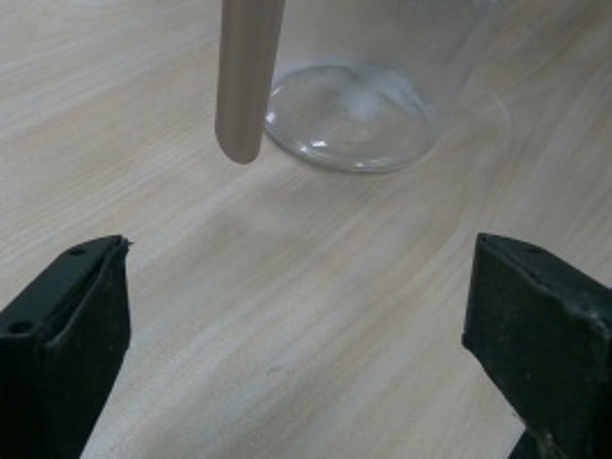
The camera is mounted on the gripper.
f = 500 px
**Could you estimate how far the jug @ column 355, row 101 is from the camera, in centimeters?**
17.0

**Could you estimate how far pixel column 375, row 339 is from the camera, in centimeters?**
15.6

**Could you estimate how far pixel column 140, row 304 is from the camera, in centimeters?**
14.8

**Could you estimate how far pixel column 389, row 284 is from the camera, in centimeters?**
17.0

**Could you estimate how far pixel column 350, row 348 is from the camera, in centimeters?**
15.2

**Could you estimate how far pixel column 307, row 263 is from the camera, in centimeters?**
16.9

